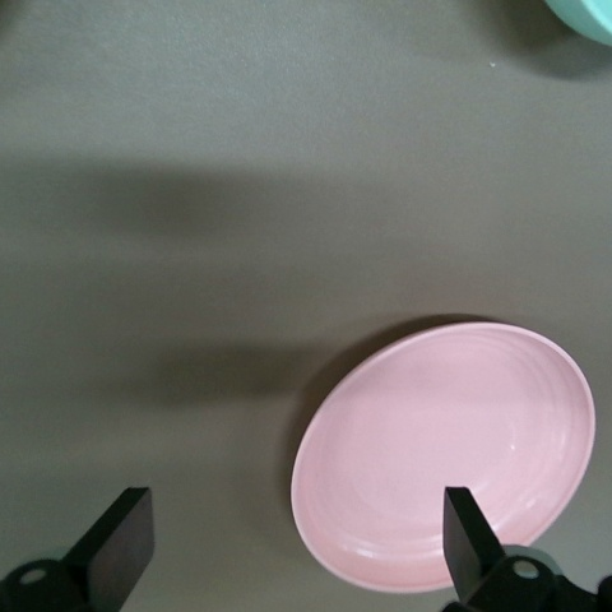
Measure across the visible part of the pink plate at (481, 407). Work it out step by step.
True size ≈ 19.5 cm
Edges: (299, 529), (584, 379)
Size in pixels = √((584 - 299)² + (529 - 379)²) = 322 px
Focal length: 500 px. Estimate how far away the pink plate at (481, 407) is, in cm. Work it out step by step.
Depth = focal length · true size / size in pixels = 500 · 19.5 / 322 = 30.3 cm
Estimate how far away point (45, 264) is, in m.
0.23
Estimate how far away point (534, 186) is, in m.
0.28
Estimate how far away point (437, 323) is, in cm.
29.4
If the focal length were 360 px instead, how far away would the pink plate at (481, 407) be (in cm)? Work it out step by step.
Depth = focal length · true size / size in pixels = 360 · 19.5 / 322 = 21.8 cm
